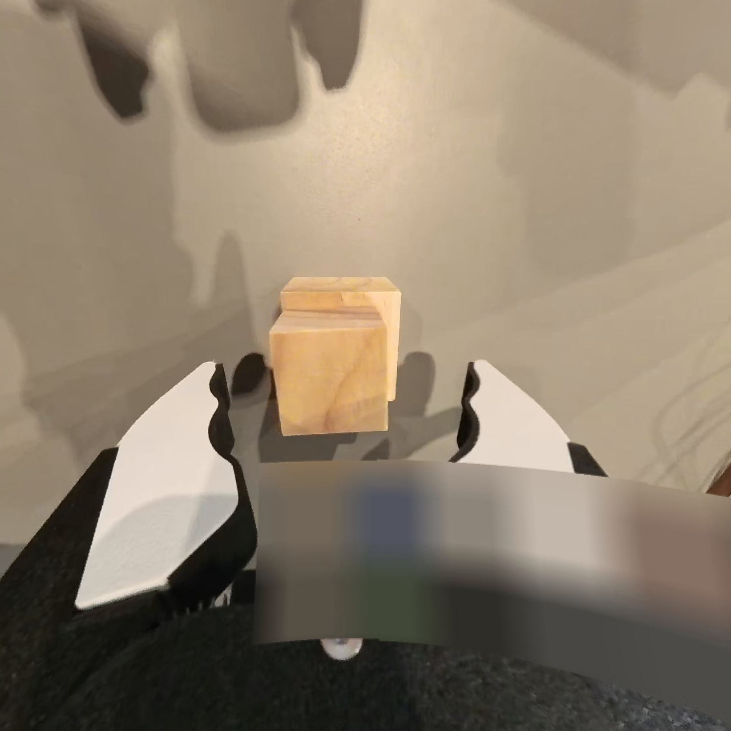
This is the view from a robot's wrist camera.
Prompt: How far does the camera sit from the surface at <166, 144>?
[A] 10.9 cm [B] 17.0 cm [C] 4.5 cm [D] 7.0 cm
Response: B

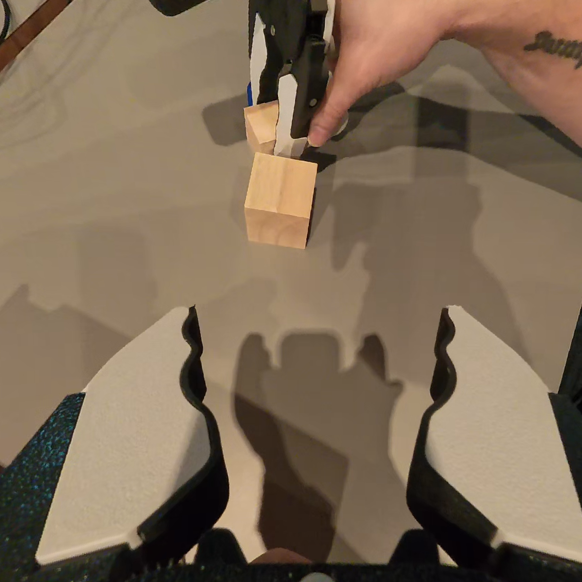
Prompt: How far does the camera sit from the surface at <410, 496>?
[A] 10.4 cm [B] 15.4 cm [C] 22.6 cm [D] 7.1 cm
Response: D

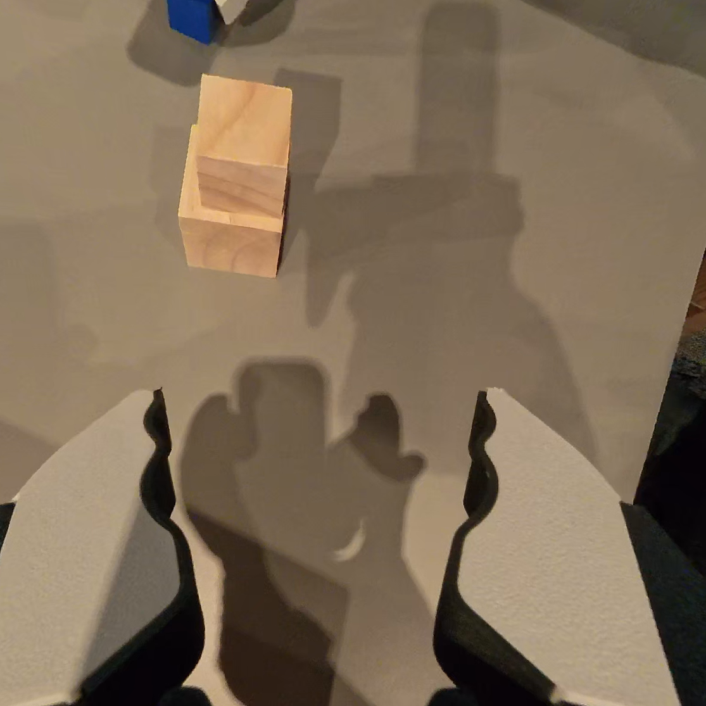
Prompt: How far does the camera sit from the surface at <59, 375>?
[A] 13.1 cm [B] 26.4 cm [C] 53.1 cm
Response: B

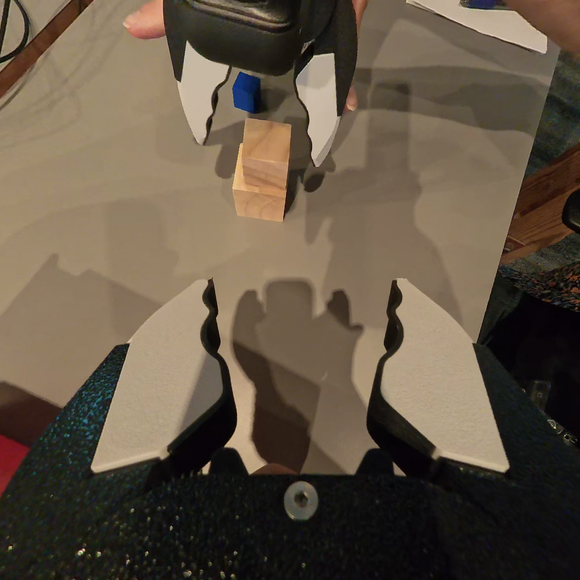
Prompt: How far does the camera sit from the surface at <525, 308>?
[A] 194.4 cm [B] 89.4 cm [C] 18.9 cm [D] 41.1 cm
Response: D

